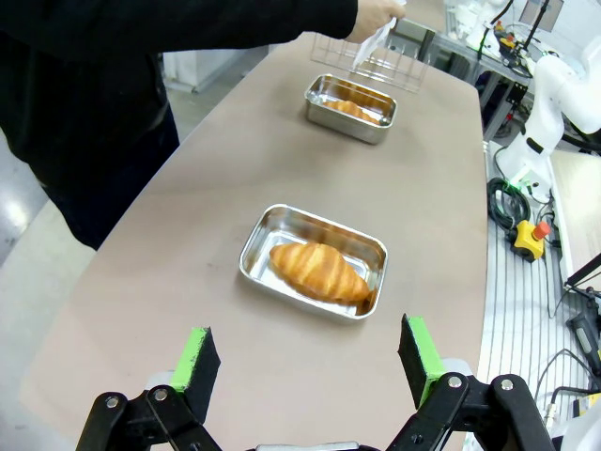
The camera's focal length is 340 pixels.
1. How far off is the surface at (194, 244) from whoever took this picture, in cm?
about 48.9 centimetres
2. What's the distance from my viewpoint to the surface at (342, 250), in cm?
about 50.2 centimetres
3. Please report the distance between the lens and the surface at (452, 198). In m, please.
about 0.625 metres
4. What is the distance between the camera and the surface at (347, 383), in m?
about 0.410 metres
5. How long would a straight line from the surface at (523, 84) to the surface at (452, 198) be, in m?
about 1.479 metres
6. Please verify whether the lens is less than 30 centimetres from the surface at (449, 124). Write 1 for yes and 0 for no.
0
